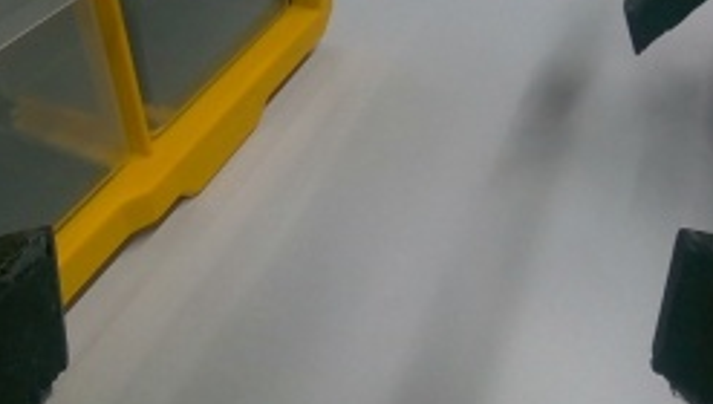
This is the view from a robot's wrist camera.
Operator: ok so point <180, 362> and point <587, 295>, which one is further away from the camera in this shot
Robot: Checking point <180, 362> against point <587, 295>, the farther from the camera turns out to be point <587, 295>.
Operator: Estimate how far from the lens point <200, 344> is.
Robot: Point <200, 344> has a depth from the camera of 7.4 inches.
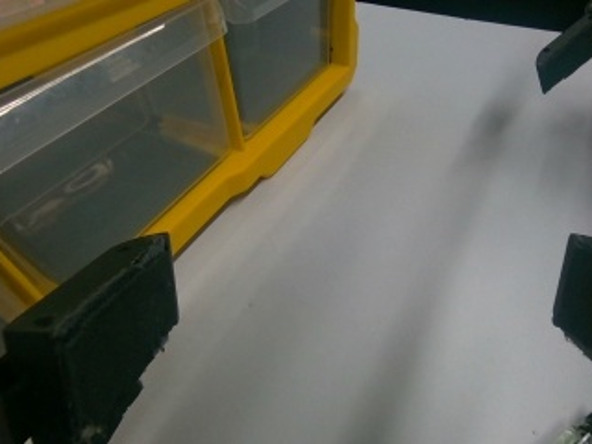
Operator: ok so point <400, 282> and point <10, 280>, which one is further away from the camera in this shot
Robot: Checking point <400, 282> against point <10, 280>, the farther from the camera turns out to be point <400, 282>.
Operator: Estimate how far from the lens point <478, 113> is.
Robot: Point <478, 113> has a depth from the camera of 11.4 inches.
